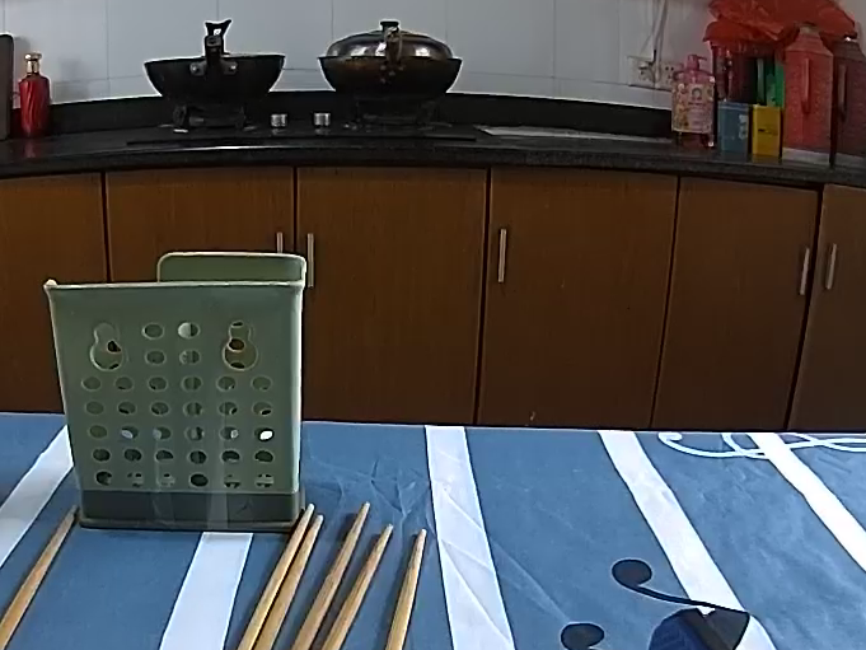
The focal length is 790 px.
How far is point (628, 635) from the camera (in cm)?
34.6
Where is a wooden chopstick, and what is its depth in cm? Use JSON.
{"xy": [406, 592], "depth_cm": 38.1}
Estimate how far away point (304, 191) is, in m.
1.498
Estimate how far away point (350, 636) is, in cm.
35.4
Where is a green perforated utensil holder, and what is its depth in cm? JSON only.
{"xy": [181, 379], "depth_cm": 40.6}
